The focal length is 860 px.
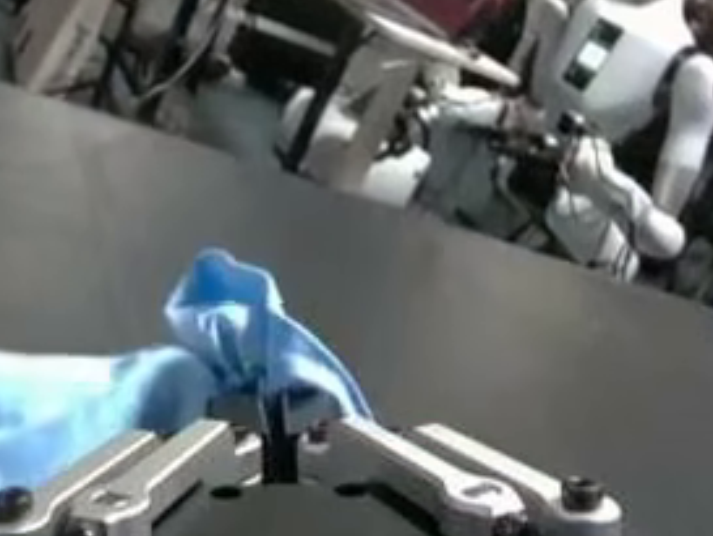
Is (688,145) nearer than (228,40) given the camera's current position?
Yes

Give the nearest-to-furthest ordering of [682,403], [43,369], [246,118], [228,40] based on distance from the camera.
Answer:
[43,369] < [682,403] < [246,118] < [228,40]

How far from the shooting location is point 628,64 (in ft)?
6.48

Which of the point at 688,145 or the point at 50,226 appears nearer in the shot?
the point at 50,226

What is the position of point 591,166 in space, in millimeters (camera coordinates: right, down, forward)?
(439, -197, 1699)

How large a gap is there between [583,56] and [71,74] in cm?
145.4

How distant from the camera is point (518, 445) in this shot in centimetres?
49.1

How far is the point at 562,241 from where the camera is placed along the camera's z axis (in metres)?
2.21

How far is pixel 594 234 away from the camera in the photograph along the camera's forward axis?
2.17 metres

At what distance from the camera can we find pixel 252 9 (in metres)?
4.03

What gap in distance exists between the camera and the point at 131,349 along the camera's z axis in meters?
0.39

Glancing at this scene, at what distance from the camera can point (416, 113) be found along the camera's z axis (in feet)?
7.11

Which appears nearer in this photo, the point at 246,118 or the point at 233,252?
the point at 233,252

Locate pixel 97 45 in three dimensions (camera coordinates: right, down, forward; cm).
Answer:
(-78.0, -66.7, 246.5)

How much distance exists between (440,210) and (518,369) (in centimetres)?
307.3

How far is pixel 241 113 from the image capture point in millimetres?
3485

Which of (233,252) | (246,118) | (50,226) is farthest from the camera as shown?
(246,118)

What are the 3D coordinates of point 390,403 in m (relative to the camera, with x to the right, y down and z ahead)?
(0.015, 0.070, 0.461)

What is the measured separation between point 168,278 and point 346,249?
0.584 feet

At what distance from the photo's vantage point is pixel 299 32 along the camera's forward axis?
4.00 meters

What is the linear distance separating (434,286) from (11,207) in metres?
0.31

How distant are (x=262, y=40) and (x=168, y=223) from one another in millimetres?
3640

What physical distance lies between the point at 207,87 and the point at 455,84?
5.259 ft
